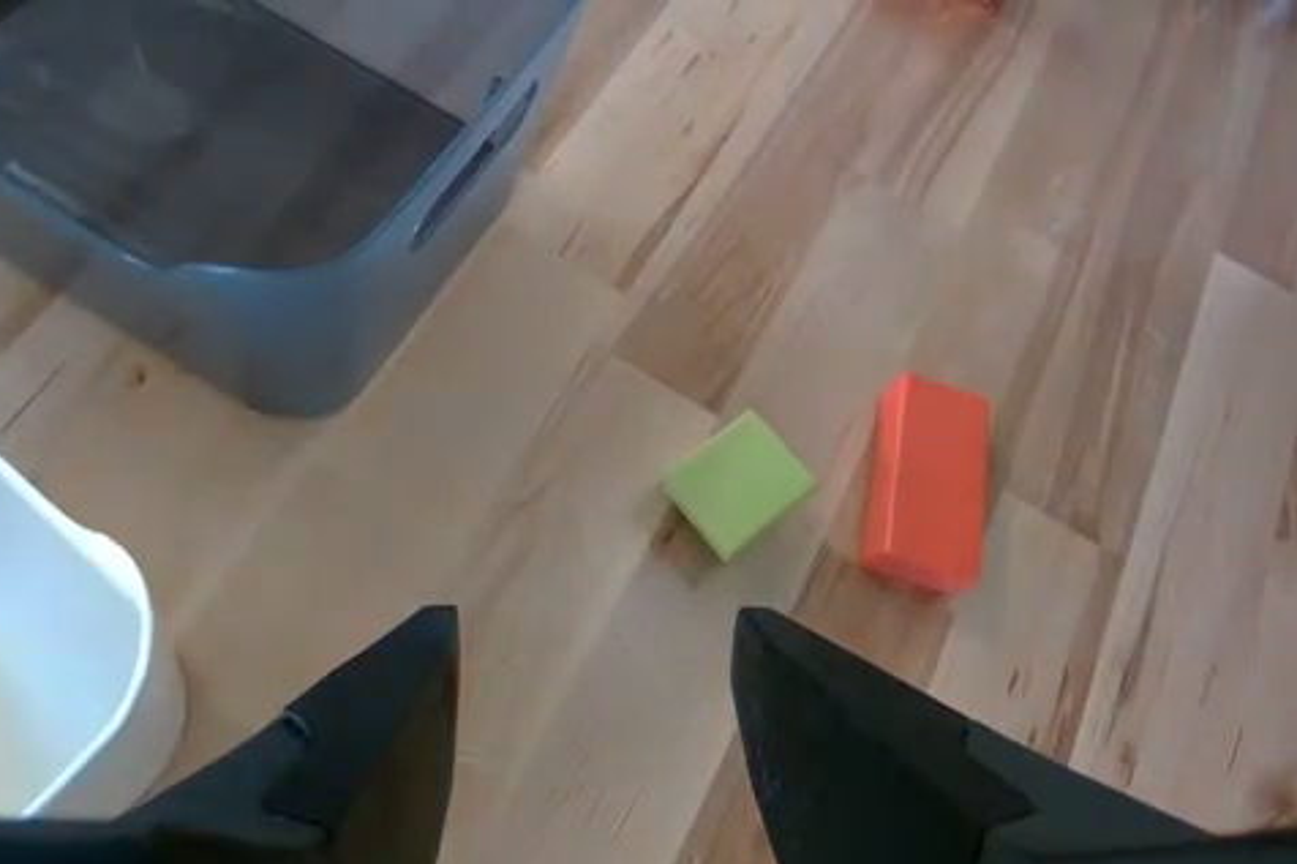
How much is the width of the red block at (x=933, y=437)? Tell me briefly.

Approximately 0.032 metres.

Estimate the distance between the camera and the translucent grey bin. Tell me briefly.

Approximately 0.276 metres.

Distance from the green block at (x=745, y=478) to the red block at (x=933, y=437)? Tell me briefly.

approx 0.064 metres

